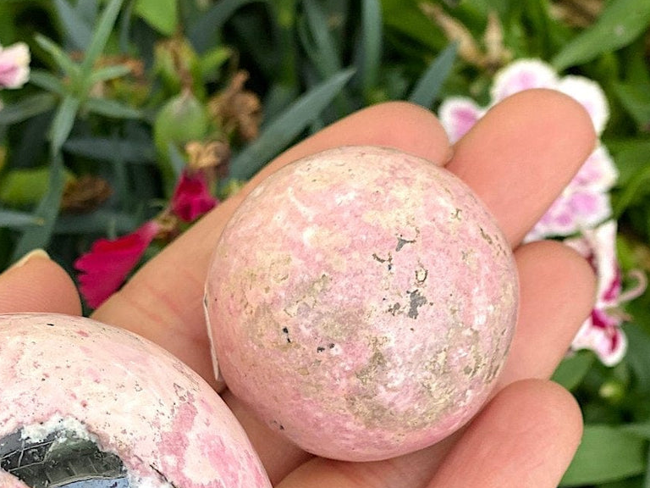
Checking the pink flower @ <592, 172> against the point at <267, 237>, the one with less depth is the point at <267, 237>.
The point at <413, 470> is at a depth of two hundred eighty-eight millimetres.
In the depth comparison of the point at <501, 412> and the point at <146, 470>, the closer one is the point at <146, 470>.
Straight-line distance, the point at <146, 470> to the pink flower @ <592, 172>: one hundred twenty-one millimetres.
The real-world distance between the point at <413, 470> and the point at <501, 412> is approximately nineteen millimetres.
